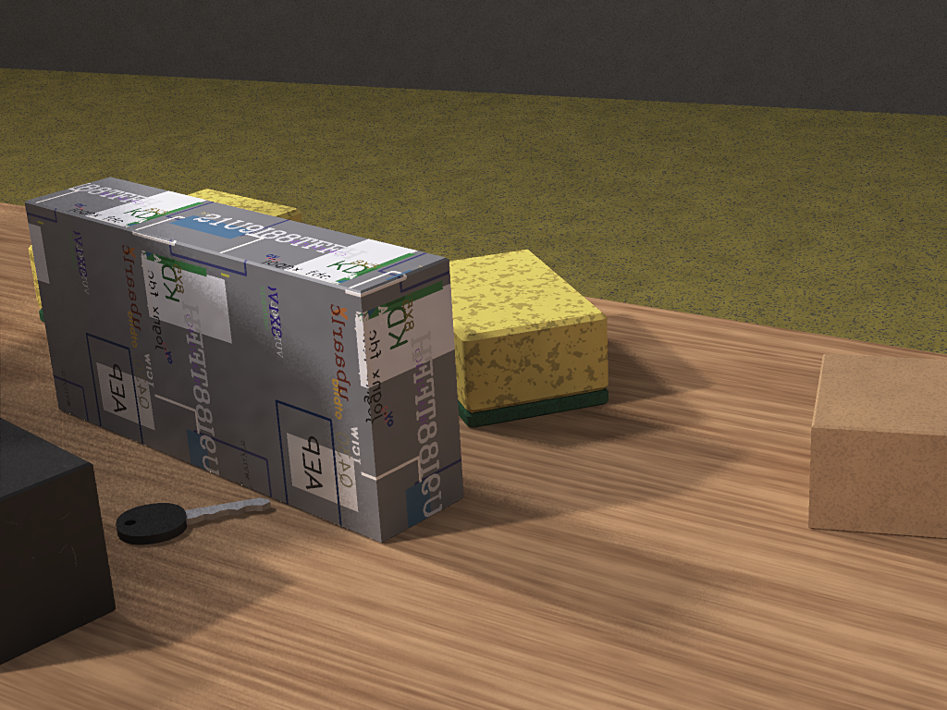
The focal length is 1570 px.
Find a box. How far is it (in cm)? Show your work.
Location: (255, 348)
Opposite edges: (214, 473), (276, 217)
Size in the image = sqrt((276 - 214)**2 + (473 - 217)**2) = 263 px
Actual size ~ 9.8 cm
Depth = focal length * actual size / size in the image = 1570 * 9.8 / 263 = 58.5 cm
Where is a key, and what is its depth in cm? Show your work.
Location: (175, 520)
Opposite edges: (116, 529), (270, 504)
Size in the image = sqrt((270 - 116)**2 + (529 - 504)**2) = 156 px
Actual size ~ 5.3 cm
Depth = focal length * actual size / size in the image = 1570 * 5.3 / 156 = 53.3 cm
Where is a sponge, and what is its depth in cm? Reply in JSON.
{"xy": [523, 340], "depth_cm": 60.1}
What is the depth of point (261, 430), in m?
0.552
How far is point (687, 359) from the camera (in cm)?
66.2
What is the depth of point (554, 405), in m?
0.615
